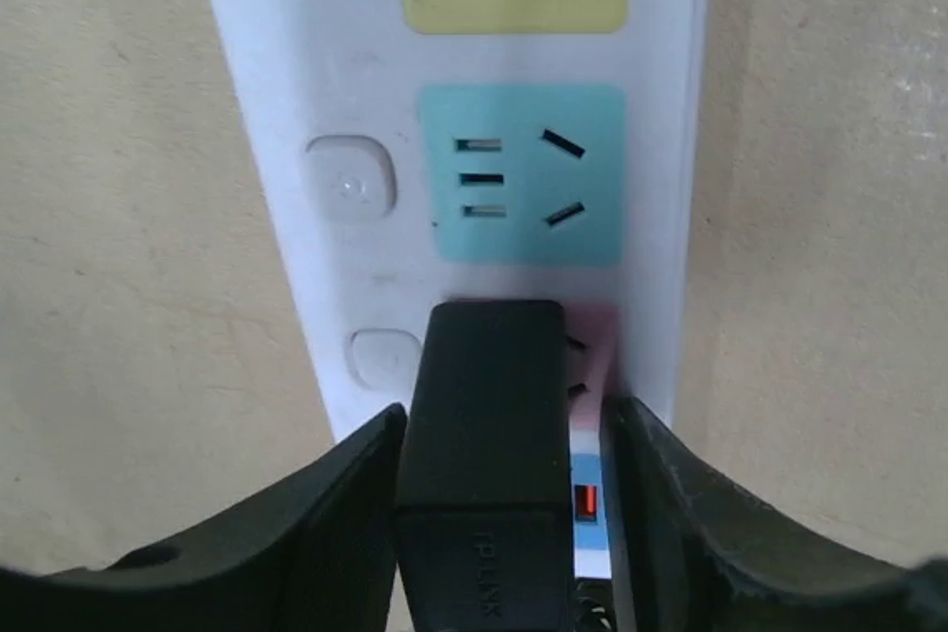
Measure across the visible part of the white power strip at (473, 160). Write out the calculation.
Real size ≈ 7.6 cm
Edges: (257, 160), (692, 160)
Size in pixels = 692 − 257 = 435 px
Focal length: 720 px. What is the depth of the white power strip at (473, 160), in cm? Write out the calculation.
Distance = focal length × real size / size in pixels = 720 × 7.6 / 435 = 12.6 cm
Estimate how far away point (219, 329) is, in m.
0.19
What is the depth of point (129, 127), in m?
0.16
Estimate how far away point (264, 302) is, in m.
0.18
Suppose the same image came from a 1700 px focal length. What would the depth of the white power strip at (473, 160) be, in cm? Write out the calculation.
Distance = focal length × real size / size in pixels = 1700 × 7.6 / 435 = 29.7 cm
